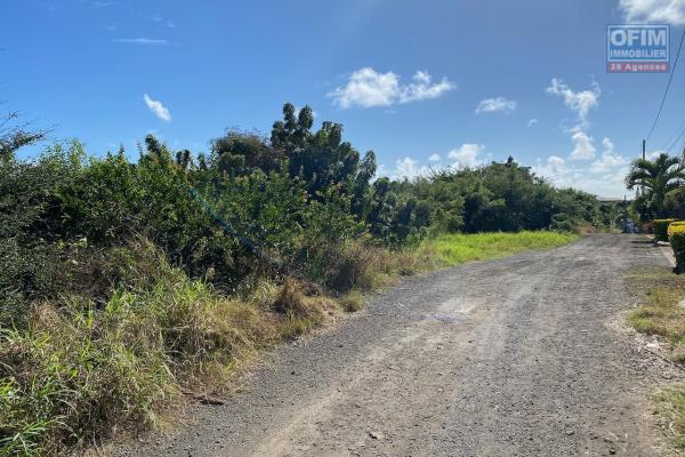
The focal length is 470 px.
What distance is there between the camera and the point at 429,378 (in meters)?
4.82

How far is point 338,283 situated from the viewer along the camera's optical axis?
30.8ft

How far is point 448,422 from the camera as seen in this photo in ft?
12.7

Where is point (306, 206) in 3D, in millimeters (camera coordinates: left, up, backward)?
(771, 477, -9992)

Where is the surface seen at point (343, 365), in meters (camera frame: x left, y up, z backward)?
(-0.01, -1.56, -5.32)

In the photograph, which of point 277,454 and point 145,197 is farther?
point 145,197

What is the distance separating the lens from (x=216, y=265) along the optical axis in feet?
23.7

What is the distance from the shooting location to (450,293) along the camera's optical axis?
9531 mm

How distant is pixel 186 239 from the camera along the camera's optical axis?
6.85m

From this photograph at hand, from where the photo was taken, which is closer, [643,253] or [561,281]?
[561,281]

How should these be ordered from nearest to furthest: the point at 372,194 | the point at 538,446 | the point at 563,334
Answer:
1. the point at 538,446
2. the point at 563,334
3. the point at 372,194

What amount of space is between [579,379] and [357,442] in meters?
2.51

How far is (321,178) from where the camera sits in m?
12.6

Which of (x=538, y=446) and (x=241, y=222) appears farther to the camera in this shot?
(x=241, y=222)

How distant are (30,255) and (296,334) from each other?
10.8 ft

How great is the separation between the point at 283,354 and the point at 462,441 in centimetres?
271

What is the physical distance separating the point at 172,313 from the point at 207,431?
5.34ft

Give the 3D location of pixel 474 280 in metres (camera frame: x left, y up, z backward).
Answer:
(-3.16, -1.25, -11.17)

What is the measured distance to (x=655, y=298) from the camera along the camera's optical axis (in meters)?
7.91

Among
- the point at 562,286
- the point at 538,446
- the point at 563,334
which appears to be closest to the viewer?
the point at 538,446

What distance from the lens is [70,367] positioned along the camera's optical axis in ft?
12.4

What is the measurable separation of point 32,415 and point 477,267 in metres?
12.0

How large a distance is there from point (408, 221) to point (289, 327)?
841cm
